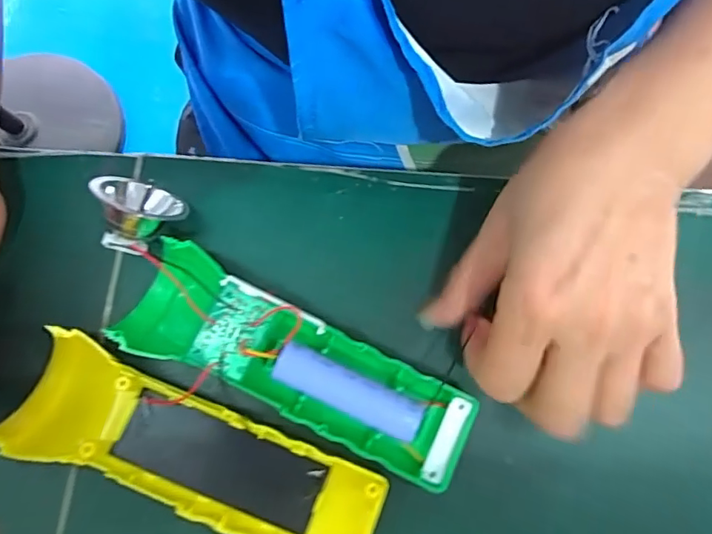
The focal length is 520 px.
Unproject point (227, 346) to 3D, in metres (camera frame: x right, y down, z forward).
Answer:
(-0.055, 0.033, 0.231)

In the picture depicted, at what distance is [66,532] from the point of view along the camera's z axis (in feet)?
0.787

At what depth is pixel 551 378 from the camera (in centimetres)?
20.8

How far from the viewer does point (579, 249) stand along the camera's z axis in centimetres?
19.1

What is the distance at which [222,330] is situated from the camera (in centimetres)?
23.2

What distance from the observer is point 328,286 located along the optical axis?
0.290 meters

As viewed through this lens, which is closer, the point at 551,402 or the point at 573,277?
the point at 573,277

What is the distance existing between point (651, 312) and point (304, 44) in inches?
6.52

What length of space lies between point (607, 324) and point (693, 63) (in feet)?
0.357

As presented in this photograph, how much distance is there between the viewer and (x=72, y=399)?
247 mm

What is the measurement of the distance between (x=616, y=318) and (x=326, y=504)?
14.3 cm

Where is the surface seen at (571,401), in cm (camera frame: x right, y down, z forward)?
(8.6, 5.3, 20.7)

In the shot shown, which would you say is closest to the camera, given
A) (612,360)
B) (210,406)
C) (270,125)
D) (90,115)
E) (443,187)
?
(612,360)

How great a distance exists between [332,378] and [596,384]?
0.107 m

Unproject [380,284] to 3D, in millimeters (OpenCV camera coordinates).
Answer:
(14, 8, 287)

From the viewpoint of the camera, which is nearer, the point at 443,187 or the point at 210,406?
the point at 210,406

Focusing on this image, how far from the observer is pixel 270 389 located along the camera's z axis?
0.772ft

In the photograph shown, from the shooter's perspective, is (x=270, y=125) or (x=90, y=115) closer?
(x=270, y=125)

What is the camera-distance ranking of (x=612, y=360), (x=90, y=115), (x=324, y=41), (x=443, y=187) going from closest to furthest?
(x=324, y=41), (x=612, y=360), (x=443, y=187), (x=90, y=115)

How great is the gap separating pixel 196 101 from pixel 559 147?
0.266m

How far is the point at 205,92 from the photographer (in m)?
0.357

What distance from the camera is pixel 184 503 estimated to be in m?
0.223

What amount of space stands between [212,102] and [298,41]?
8.15 inches
